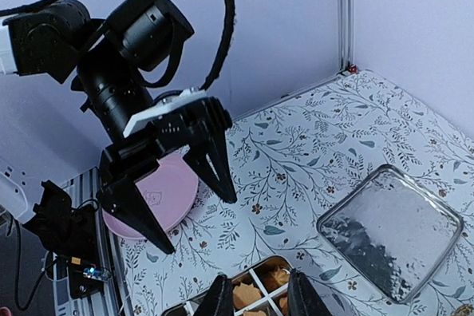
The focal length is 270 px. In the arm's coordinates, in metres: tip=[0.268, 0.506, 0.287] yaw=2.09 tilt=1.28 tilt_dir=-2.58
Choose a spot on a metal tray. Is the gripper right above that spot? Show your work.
Metal tray: at (393, 228)
Where the gripper would land: below the picture
Error right in the picture ≈ 0.164 m
Error up in the picture ≈ 0.149 m
Picture right, in the arm's axes = (cos(yaw), sin(yaw)) = (cos(2.09), sin(2.09)) = (-0.496, 0.868)
Picture up, in the arm's axes = (-sin(yaw), cos(yaw)) = (-0.868, -0.496)
Move = error right × picture right + error up × picture up = 0.164 × (-0.496, 0.868) + 0.149 × (-0.868, -0.496) = (-0.211, 0.068) m
New position = tip + move = (0.268, 0.506) + (-0.211, 0.068) = (0.057, 0.574) m
Length of the move = √((-0.211)² + 0.068²) = 0.222 m
Lined up (within 0.02 m)? 0.222 ≥ 0.02, so no
